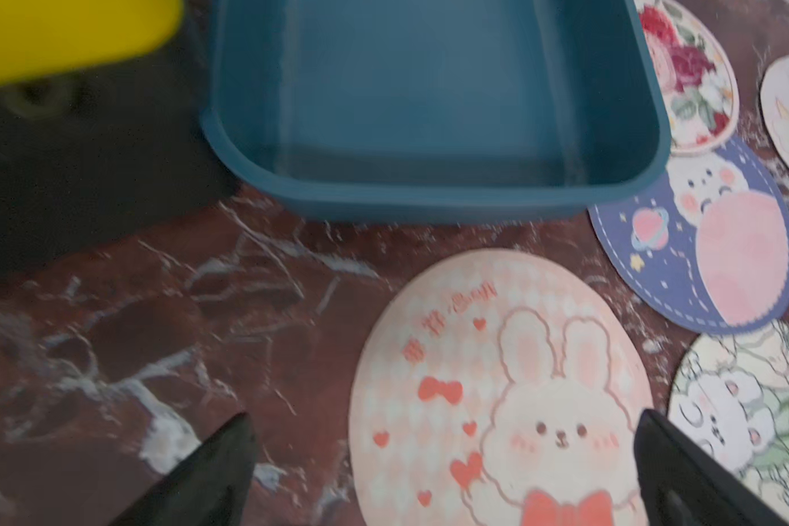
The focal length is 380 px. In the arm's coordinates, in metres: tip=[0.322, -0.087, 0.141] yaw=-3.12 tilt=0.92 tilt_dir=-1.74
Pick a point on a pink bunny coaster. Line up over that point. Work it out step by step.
Pink bunny coaster: pixel (496, 402)
Spot straight below the gripper: (389, 410)
Gap right in the image ≈ 0.060 m
Gap up in the image ≈ 0.004 m
Image right, in the arm's axes = (cos(yaw), sin(yaw)) = (cos(-3.12), sin(-3.12)) = (-1.000, -0.022)
Image up, in the arm's axes = (-sin(yaw), cos(yaw)) = (0.022, -1.000)
Move = gap right × image right + gap up × image up = 0.060 × (-1.000, -0.022) + 0.004 × (0.022, -1.000) = (-0.060, -0.005) m
New position = tip + move = (0.322, -0.087) + (-0.060, -0.005) = (0.262, -0.092) m
Distance to move = √((-0.060)² + (-0.005)²) = 0.060 m
Lined up already (within 0.02 m)? 0.060 ≥ 0.02, so no
